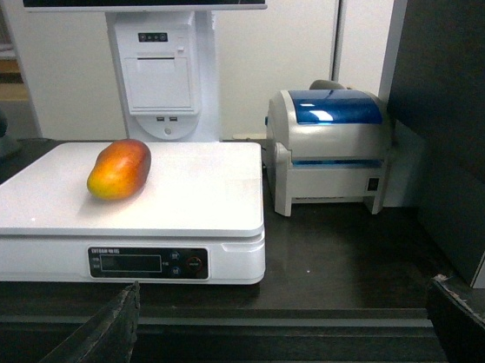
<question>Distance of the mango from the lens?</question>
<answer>15.9 inches</answer>
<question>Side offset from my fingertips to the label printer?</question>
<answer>4.2 inches to the right</answer>
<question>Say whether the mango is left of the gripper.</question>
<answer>Yes</answer>
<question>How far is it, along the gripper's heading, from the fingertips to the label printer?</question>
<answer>16.3 inches</answer>
